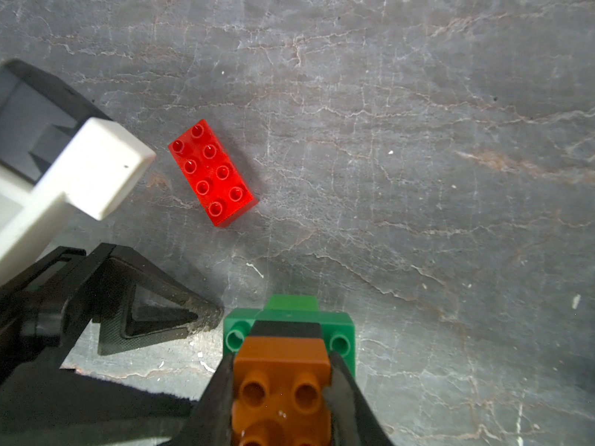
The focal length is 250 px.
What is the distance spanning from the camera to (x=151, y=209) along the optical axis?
185 millimetres

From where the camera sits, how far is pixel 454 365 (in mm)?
171

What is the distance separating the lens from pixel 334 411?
7.2 cm

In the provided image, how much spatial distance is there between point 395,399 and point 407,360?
25 millimetres

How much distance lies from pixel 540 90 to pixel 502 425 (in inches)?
8.10

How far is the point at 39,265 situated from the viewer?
11.5 centimetres

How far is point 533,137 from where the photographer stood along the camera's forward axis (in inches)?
7.00

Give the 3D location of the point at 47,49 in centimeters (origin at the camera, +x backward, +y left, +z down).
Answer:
(-19.6, 21.2, -13.7)

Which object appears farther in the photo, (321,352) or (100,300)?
(100,300)

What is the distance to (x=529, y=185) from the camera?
17.6 centimetres

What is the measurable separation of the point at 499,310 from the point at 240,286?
173mm

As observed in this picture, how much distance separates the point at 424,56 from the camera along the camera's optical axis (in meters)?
0.184

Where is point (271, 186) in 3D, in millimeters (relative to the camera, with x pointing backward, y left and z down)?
(-182, 20, -25)

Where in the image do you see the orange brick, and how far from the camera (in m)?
(280, 381), 0.081 m

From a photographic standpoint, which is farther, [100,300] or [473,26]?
[473,26]

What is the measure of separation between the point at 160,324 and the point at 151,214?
7.6 centimetres

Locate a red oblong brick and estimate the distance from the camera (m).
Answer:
(211,173), 0.165 m

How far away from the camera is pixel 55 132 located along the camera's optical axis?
77 millimetres

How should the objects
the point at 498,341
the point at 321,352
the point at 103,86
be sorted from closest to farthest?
the point at 321,352, the point at 498,341, the point at 103,86
